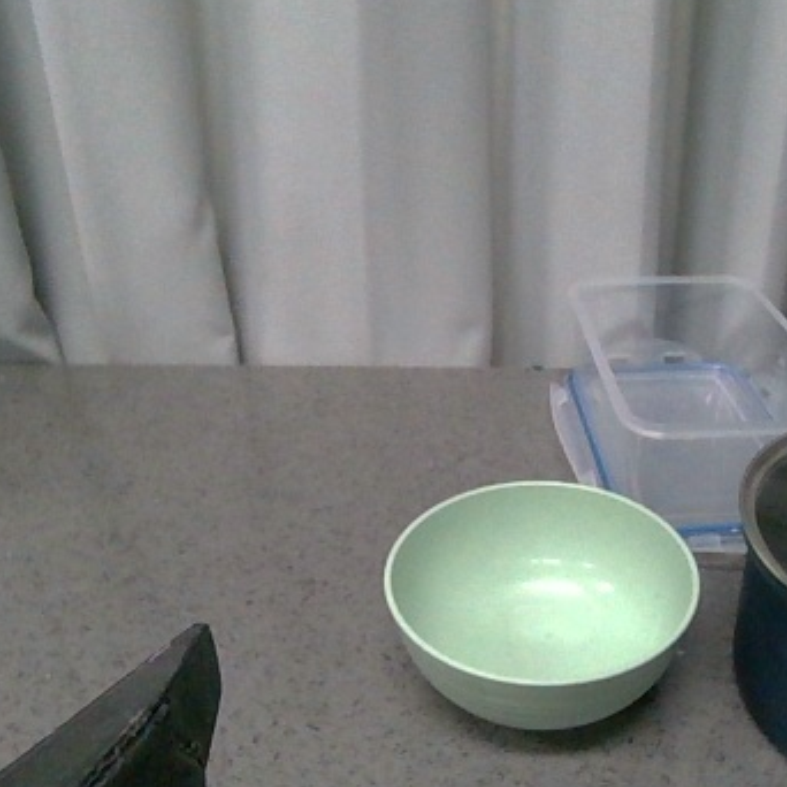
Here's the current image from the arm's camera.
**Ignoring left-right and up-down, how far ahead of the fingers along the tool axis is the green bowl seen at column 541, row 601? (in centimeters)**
27.9 centimeters

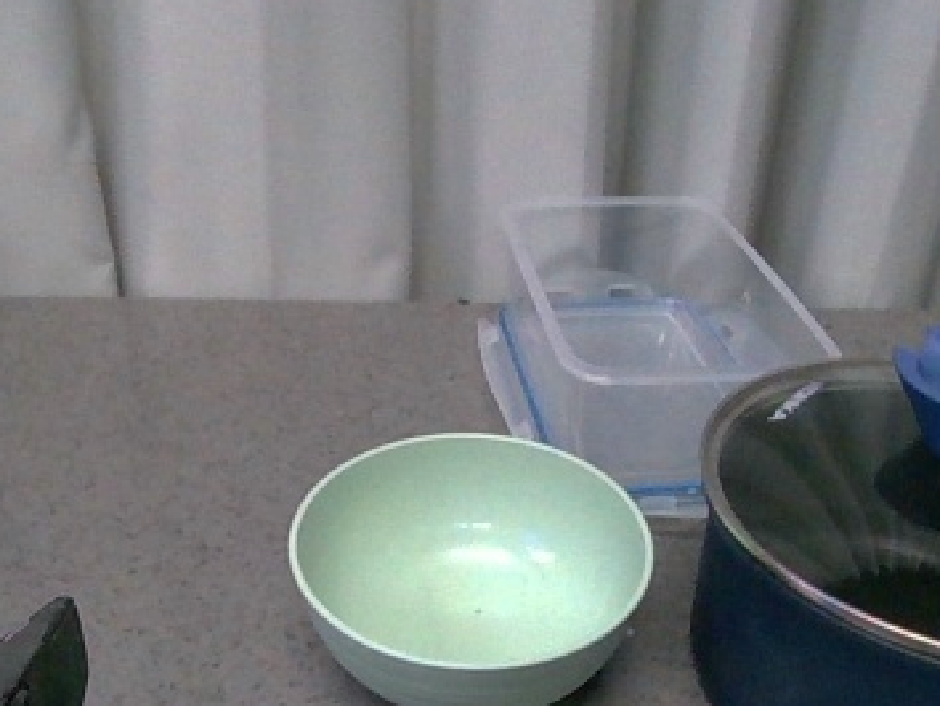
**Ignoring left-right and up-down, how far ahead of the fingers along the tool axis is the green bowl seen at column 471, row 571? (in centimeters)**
27.9 centimeters

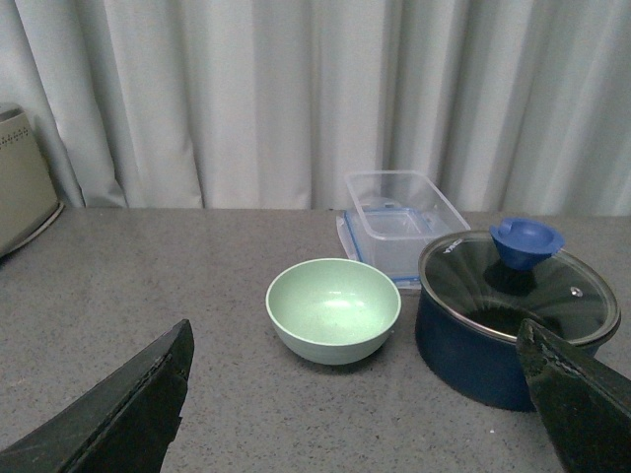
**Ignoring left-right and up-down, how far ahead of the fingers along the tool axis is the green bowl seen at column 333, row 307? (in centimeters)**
28.1 centimeters

